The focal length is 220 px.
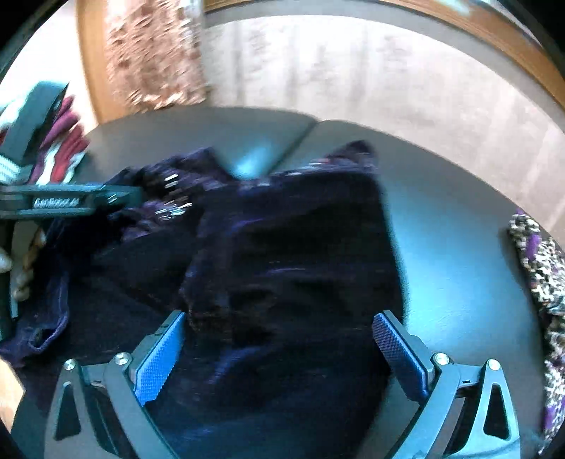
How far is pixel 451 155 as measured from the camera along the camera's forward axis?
367 mm

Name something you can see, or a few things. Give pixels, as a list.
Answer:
- table [441, 254]
- leopard-print cloth [540, 268]
- velvet garment [282, 248]

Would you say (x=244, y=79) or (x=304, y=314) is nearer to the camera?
(x=304, y=314)

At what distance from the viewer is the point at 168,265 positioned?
5.37 inches

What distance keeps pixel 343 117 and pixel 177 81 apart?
18.85 inches

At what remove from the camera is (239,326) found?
115 millimetres

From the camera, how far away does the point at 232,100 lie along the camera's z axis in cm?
57.6

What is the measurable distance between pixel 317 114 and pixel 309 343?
0.565 metres

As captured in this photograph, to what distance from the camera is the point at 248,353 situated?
0.350 feet

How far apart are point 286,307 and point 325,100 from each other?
53.7 cm

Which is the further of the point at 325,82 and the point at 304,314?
the point at 325,82

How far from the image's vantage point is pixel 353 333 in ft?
0.362

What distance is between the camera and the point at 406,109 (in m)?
0.368

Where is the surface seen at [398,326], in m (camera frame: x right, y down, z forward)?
(0.054, 0.039, 0.085)

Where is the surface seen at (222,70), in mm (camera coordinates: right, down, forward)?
(-189, -544, 498)

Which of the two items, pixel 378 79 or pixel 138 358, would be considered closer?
pixel 138 358

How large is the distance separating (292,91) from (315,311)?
57.7 centimetres

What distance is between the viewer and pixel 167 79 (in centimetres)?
43.1
